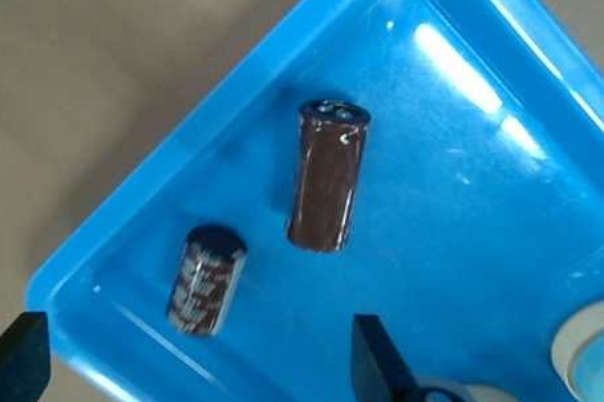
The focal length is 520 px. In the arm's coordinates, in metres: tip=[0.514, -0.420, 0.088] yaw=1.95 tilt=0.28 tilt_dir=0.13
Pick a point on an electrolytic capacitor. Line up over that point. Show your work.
Electrolytic capacitor: pixel (215, 251)
Where the gripper would land: (224, 209)
Error right in the picture ≈ -0.002 m
Error up in the picture ≈ -0.010 m
Picture right, in the arm's axes = (cos(yaw), sin(yaw)) = (cos(1.95), sin(1.95)) = (-0.370, 0.929)
Picture up, in the arm's axes = (-sin(yaw), cos(yaw)) = (-0.929, -0.370)
Move = error right × picture right + error up × picture up = -0.002 × (-0.370, 0.929) + (-0.010) × (-0.929, -0.370) = (0.010, 0.002) m
New position = tip + move = (0.514, -0.420) + (0.010, 0.002) = (0.524, -0.418) m
Length of the move = √(0.010² + 0.002²) = 0.010 m
Lined up before moving (within 0.02 m)? 0.010 < 0.02, so yes
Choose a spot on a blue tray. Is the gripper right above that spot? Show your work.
Blue tray: pixel (503, 202)
Where the gripper would land: (224, 209)
Error right in the picture ≈ 0.131 m
Error up in the picture ≈ 0.006 m
Picture right, in the arm's axes = (cos(yaw), sin(yaw)) = (cos(1.95), sin(1.95)) = (-0.370, 0.929)
Picture up, in the arm's axes = (-sin(yaw), cos(yaw)) = (-0.929, -0.370)
Move = error right × picture right + error up × picture up = 0.131 × (-0.370, 0.929) + 0.006 × (-0.929, -0.370) = (-0.054, 0.119) m
New position = tip + move = (0.514, -0.420) + (-0.054, 0.119) = (0.460, -0.301) m
Length of the move = √((-0.054)² + 0.119²) = 0.131 m
Lined up (within 0.02 m)? 0.131 ≥ 0.02, so no
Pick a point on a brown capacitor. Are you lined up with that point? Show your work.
Brown capacitor: pixel (332, 125)
Where the gripper would land: (224, 209)
Error right in the picture ≈ 0.046 m
Error up in the picture ≈ 0.053 m
Picture right, in the arm's axes = (cos(yaw), sin(yaw)) = (cos(1.95), sin(1.95)) = (-0.370, 0.929)
Picture up, in the arm's axes = (-sin(yaw), cos(yaw)) = (-0.929, -0.370)
Move = error right × picture right + error up × picture up = 0.046 × (-0.370, 0.929) + 0.053 × (-0.929, -0.370) = (-0.066, 0.023) m
New position = tip + move = (0.514, -0.420) + (-0.066, 0.023) = (0.448, -0.397) m
Length of the move = √((-0.066)² + 0.023²) = 0.070 m
Lined up (within 0.02 m)? 0.070 ≥ 0.02, so no
